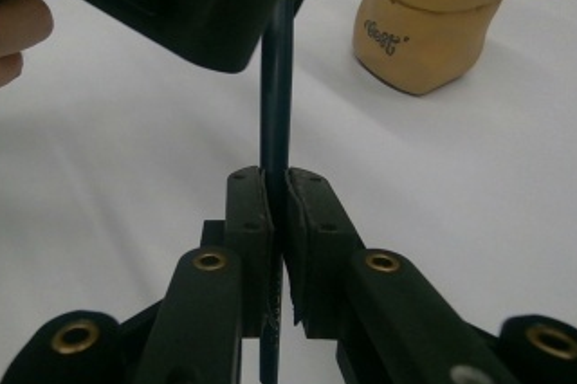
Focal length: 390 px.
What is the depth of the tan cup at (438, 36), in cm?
23.8
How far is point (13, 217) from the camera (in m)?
0.225
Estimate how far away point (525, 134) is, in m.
0.233
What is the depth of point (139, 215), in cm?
21.9
